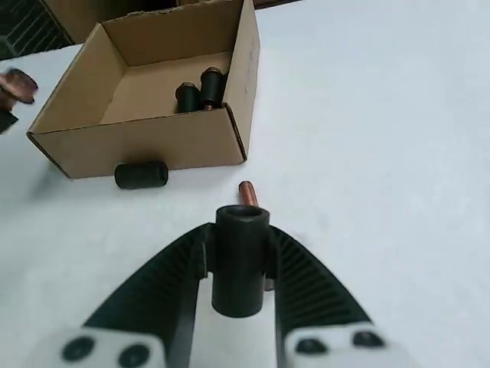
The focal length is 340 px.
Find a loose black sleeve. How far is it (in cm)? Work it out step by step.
Position in the image: (142, 175)
Edges: (114, 177), (167, 173)
Apparent span = √((167 − 114)² + (177 − 173)²) = 53 px
True span ≈ 3.8 cm
Distance from the camera = focal length × true span / apparent span = 340 × 3.8 / 53 = 24.4 cm
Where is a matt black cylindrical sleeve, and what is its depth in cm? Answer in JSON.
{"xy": [239, 261], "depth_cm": 12.4}
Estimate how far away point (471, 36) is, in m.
0.284
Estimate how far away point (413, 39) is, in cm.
29.8
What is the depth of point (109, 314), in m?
0.084
